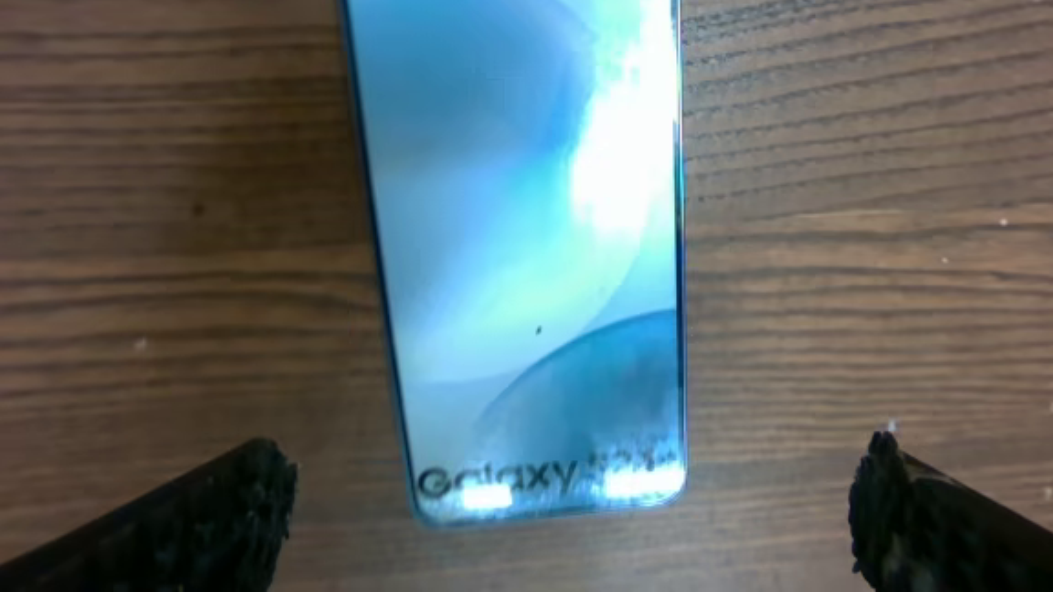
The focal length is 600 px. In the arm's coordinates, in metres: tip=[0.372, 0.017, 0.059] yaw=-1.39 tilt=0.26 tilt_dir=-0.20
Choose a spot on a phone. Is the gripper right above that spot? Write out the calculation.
Phone: pixel (514, 26)
Where the gripper would land: (556, 348)
Offset right in the picture ~ -0.009 m
Offset up in the picture ~ 0.077 m
Picture right, in the arm's axes = (cos(yaw), sin(yaw)) = (cos(-1.39), sin(-1.39)) = (0.180, -0.984)
Picture up, in the arm's axes = (-sin(yaw), cos(yaw)) = (0.984, 0.180)
Move = offset right * picture right + offset up * picture up = -0.009 * (0.180, -0.984) + 0.077 * (0.984, 0.180) = (0.074, 0.023) m
Goal = tip + move = (0.372, 0.017) + (0.074, 0.023) = (0.446, 0.040) m
Distance to move = sqrt(0.074**2 + 0.023**2) = 0.077 m
Lined up (within 0.02 m)? 0.077 >= 0.02, so no
